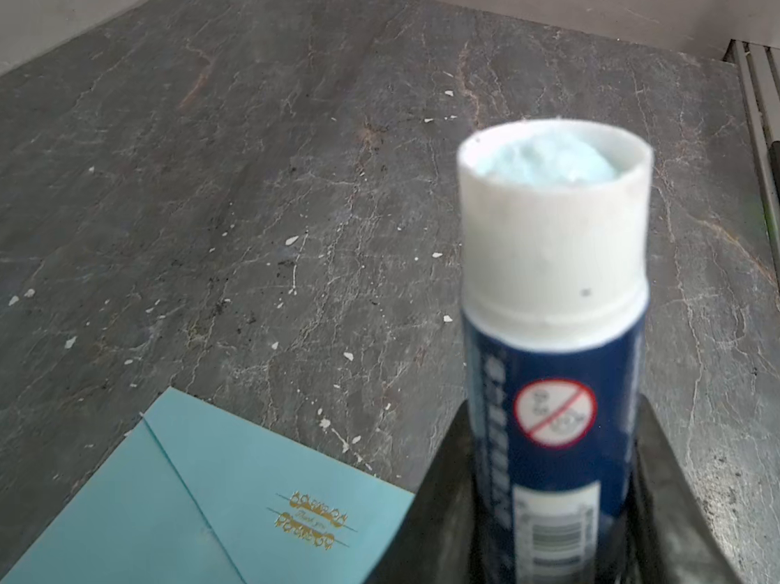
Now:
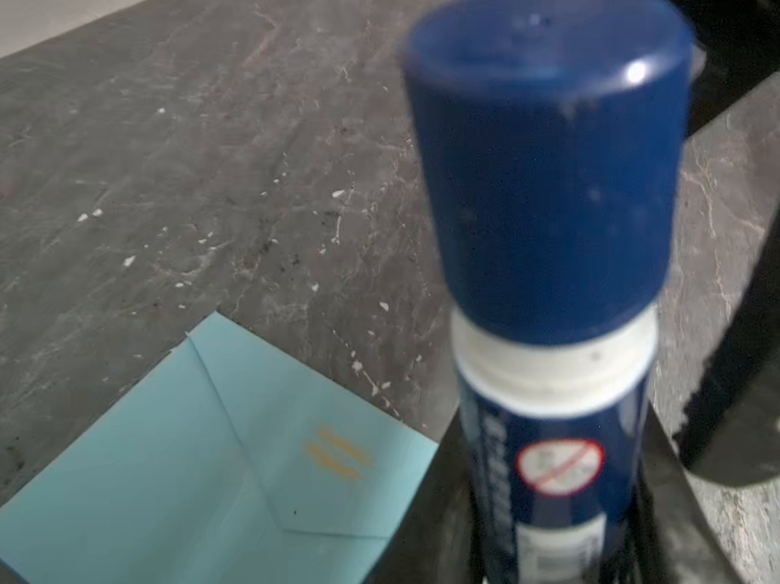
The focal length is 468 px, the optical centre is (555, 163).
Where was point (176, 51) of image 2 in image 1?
[102, 99]
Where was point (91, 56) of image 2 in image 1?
[6, 116]
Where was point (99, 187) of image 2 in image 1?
[29, 264]
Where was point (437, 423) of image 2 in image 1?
[412, 472]
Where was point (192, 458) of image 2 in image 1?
[157, 548]
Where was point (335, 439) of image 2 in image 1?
[308, 504]
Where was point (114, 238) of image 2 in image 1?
[51, 319]
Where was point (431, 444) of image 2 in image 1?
[407, 494]
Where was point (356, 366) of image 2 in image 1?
[324, 424]
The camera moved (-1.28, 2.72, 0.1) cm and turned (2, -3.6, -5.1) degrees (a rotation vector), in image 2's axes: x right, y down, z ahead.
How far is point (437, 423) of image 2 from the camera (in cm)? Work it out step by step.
Same point in image 1: (412, 472)
Lens distortion: small, but non-square pixels can throw off triangulation
Estimated depth ≈ 24.7 cm
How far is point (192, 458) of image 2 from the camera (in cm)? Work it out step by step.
Same point in image 1: (157, 548)
Lens distortion: small, but non-square pixels can throw off triangulation
Estimated depth ≈ 22.0 cm
